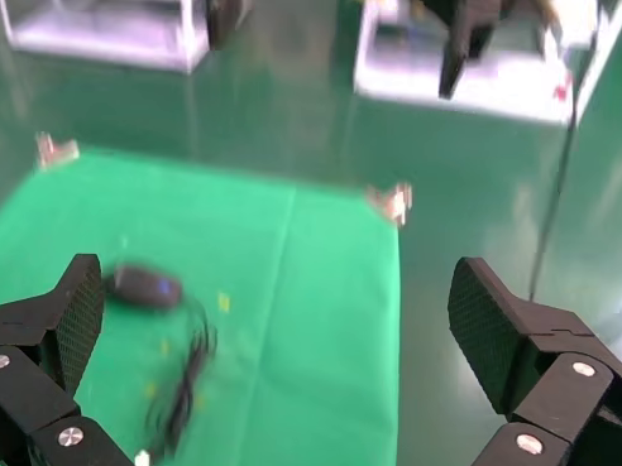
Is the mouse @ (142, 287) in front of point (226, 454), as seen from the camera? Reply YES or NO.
NO
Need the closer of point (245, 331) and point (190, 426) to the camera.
point (190, 426)
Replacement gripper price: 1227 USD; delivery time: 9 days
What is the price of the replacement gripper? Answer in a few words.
1227 USD
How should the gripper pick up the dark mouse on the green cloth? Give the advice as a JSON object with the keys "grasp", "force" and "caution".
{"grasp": "close the fingers on both sides of the mouse body", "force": "gentle", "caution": "do not pull on or snag the cable"}
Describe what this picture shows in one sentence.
A blurry view past two black gripper fingers shows a dark computer mouse with its cable bundled up on a bright green cloth, with a shiny green floor and white frames beyond.
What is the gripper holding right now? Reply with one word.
Nothing
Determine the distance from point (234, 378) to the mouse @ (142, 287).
about 156 mm
